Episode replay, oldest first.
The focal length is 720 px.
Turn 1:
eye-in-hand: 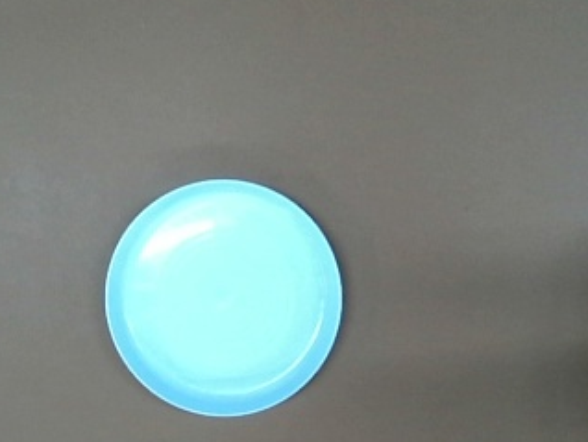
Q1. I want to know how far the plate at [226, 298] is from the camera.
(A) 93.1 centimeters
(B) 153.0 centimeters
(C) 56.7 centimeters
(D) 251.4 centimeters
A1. C

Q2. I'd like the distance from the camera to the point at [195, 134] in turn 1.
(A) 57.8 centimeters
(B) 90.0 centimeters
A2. A

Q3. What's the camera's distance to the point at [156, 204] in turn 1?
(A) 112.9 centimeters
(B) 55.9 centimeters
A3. B

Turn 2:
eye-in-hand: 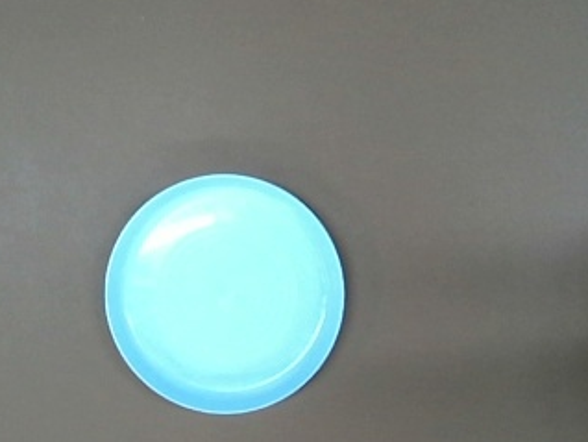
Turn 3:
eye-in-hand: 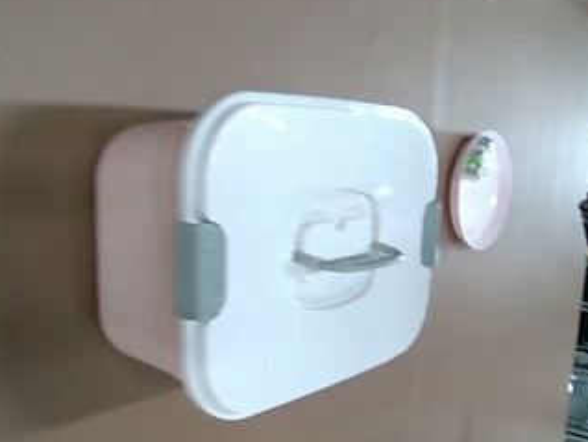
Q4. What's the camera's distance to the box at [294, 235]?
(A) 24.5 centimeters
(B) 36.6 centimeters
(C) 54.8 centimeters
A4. C

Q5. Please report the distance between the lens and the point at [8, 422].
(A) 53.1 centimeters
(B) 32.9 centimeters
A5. A

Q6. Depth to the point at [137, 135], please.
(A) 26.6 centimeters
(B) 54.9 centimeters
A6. B

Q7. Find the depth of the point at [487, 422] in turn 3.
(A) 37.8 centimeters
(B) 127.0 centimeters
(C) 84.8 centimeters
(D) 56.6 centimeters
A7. B

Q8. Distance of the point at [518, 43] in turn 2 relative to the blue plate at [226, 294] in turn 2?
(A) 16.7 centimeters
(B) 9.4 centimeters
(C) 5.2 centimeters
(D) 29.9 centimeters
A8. D

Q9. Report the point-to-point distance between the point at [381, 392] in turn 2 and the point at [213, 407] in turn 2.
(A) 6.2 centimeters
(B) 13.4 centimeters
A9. B

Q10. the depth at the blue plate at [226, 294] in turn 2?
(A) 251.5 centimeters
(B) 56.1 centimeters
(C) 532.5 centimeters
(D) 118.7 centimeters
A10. B

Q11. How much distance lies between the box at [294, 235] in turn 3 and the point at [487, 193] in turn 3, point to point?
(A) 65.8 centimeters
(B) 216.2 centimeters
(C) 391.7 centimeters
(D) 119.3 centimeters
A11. A

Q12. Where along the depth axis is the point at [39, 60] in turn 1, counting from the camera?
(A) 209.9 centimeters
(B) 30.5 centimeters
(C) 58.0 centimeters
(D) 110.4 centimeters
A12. C

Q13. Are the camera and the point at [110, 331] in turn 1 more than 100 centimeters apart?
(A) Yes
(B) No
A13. B

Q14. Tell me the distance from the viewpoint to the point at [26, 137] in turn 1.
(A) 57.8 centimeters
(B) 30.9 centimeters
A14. A

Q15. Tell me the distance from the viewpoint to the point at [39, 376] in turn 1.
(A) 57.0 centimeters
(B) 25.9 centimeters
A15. A

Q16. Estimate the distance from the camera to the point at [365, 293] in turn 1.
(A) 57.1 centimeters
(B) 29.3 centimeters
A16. A

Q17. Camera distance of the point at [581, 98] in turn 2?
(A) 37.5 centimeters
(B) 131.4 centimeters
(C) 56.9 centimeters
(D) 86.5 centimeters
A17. C

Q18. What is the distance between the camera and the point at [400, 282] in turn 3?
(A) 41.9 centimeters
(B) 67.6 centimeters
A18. B

